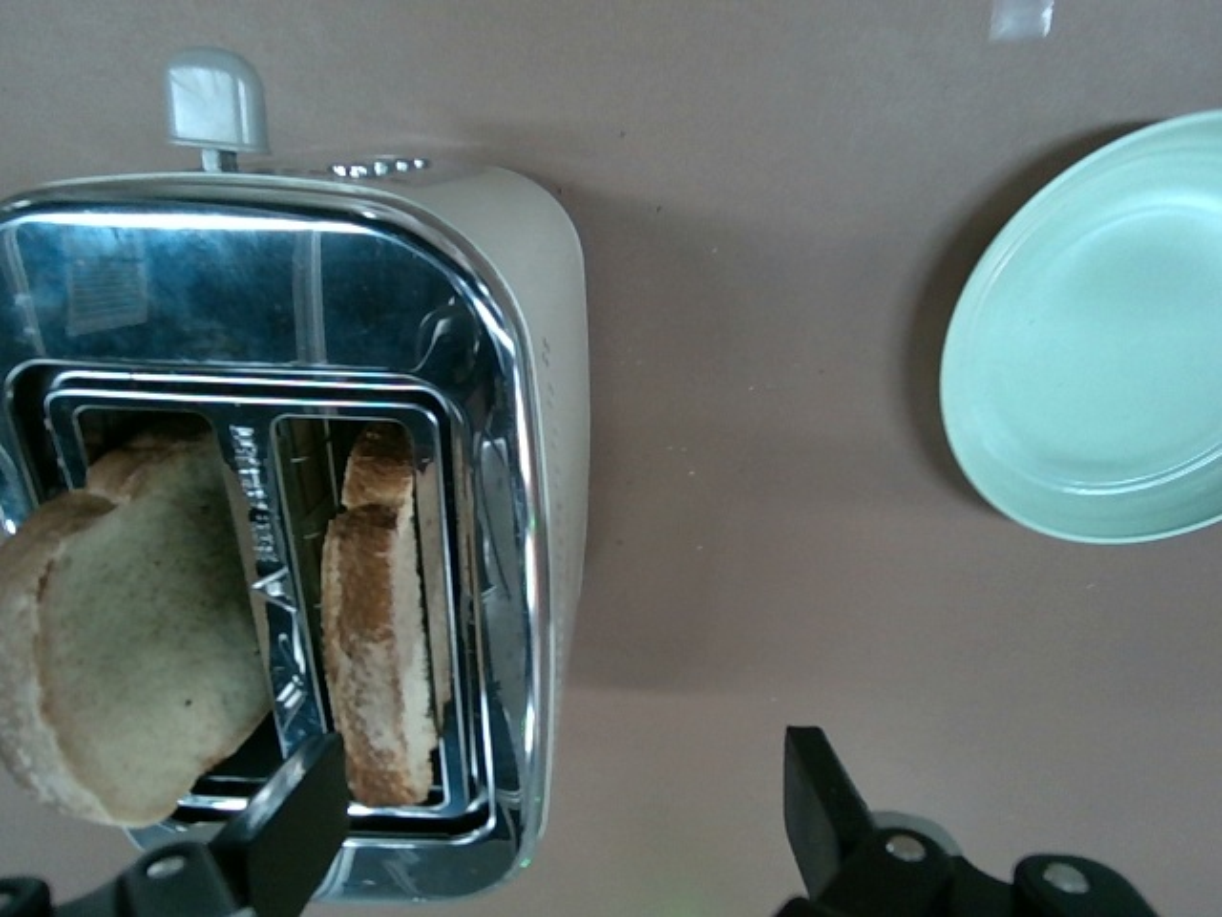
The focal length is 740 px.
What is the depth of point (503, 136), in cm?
32.7
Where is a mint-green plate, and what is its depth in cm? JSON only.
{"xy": [1083, 339], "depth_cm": 34.9}
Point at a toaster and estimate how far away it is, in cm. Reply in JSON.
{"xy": [291, 306], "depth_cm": 17.5}
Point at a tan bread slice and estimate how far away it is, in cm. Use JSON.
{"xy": [134, 686], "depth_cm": 19.7}
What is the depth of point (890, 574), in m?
0.413
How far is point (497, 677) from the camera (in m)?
0.224
